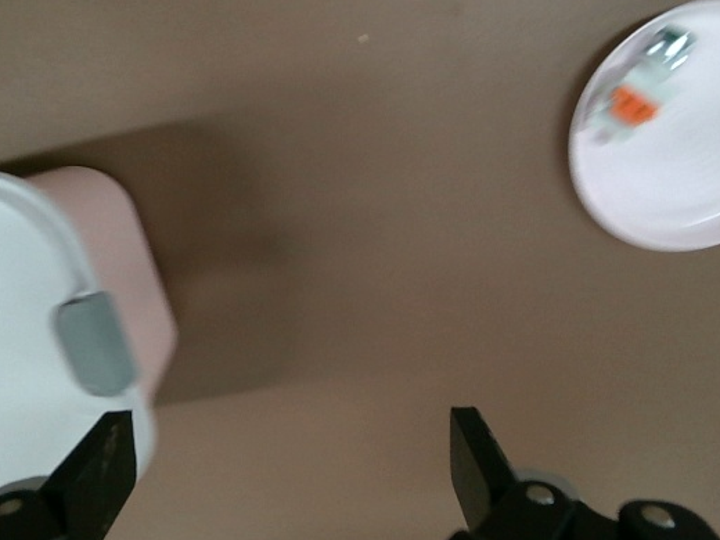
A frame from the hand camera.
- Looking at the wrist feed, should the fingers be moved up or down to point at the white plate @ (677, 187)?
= up
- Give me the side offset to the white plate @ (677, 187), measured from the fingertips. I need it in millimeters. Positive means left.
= -291
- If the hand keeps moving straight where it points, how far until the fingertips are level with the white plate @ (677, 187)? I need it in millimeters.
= 265
